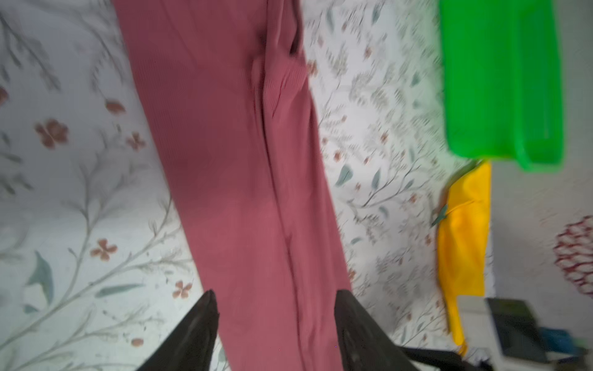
Between the yellow cloth at [464, 226] and the maroon cloth at [217, 57], the object the gripper's fingertips would have to travel a shorter distance to reach is the maroon cloth.
Horizontally, the gripper falls on this side of the green basket at [503, 95] in the photo: left
the on-screen vertical direction for getting the yellow cloth at [464, 226] to the green basket at [503, 95] is up
Compared with the maroon cloth at [217, 57], the green basket at [503, 95] is, in distance from the camera, farther.
